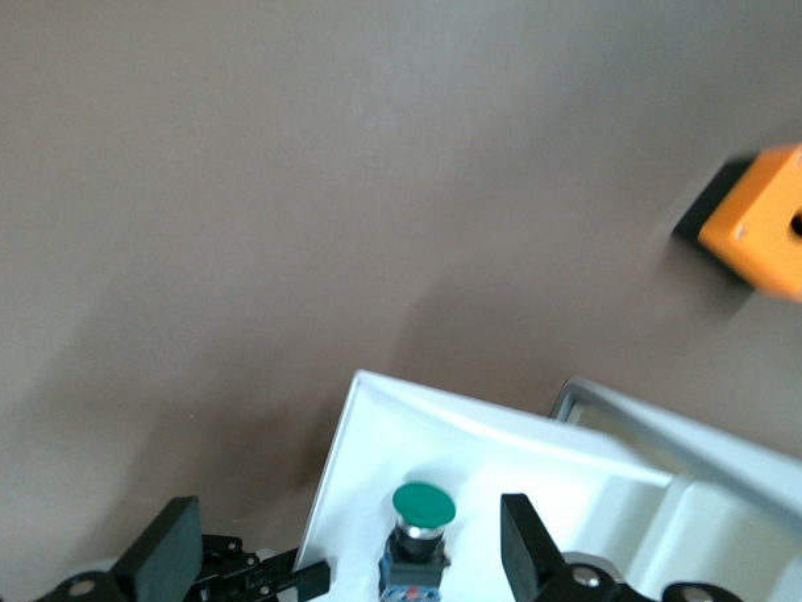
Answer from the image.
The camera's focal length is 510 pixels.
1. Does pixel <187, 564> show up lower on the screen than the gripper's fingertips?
Yes.
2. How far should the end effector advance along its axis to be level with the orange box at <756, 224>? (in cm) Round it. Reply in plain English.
Depth-wise, along the approach, the orange box at <756, 224> lies in front of the fingers by 18 cm.
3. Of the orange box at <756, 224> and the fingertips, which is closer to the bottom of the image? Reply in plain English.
The fingertips are nearer the bottom of the image than the orange box at <756, 224>.
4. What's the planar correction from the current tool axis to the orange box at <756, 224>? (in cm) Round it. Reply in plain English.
The planar move that aligns the end effector with the orange box at <756, 224> is 26 cm to the right and 10 cm up.
